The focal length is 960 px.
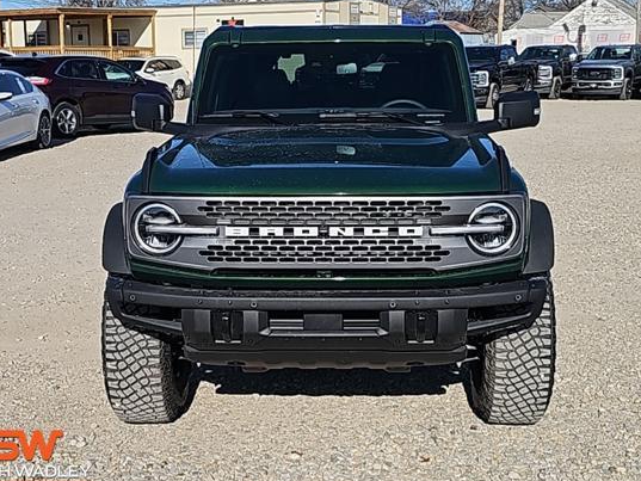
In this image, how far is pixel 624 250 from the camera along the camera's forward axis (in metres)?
8.35

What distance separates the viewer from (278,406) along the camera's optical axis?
485 cm

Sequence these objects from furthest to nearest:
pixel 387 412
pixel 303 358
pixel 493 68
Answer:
pixel 493 68
pixel 387 412
pixel 303 358

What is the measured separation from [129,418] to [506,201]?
79.4 inches

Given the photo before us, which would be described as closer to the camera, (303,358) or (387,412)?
(303,358)

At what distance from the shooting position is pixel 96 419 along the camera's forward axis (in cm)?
464

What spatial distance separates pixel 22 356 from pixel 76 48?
1441 inches

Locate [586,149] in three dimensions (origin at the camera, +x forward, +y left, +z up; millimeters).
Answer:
(16617, -4612, 1571)

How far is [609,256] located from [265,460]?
4.76 meters

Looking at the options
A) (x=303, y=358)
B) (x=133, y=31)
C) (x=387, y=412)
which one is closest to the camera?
(x=303, y=358)

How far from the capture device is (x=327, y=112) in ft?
17.0

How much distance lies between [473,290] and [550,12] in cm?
7943

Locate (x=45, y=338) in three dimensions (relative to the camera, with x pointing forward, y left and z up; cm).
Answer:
(590, 167, -59)

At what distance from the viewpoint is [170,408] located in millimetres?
4515

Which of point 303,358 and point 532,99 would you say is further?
point 532,99

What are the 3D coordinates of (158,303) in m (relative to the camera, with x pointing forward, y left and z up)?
(3.88, 0.65, -0.25)

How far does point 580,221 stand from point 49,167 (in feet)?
26.0

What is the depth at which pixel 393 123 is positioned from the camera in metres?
5.08

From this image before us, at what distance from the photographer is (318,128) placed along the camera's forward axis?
4.99 meters

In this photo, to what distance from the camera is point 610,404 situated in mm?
4821

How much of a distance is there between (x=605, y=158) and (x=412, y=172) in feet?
40.2

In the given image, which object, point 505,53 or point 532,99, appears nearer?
point 532,99

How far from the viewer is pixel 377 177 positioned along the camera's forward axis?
12.8ft
